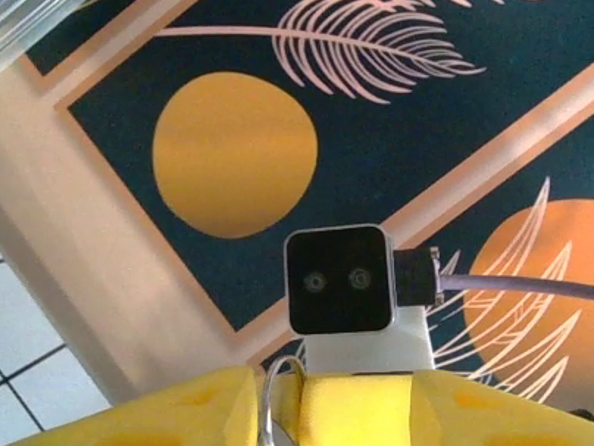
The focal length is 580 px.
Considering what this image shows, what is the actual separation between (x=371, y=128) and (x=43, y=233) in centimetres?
38.0

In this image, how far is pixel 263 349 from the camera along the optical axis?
0.644 metres

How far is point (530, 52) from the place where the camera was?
0.576 meters

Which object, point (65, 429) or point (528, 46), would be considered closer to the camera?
point (65, 429)

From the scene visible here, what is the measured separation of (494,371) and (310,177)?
28.4 cm

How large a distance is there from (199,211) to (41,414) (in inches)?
9.64

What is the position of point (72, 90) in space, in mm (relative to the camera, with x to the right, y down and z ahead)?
(-245, -146, 640)

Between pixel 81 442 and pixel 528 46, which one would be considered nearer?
pixel 81 442

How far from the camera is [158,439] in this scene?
7.4 centimetres

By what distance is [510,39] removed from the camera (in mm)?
577

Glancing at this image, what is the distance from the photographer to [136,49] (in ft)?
2.056

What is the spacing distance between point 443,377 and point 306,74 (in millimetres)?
552

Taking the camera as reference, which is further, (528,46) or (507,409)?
(528,46)

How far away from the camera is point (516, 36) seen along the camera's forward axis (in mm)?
576

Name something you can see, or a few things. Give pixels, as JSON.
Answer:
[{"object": "ring", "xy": [275, 409]}]

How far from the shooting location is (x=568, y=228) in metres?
0.592

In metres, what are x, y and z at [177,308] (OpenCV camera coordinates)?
(-0.130, 0.092, 0.651)

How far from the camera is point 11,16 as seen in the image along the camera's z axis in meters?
0.611
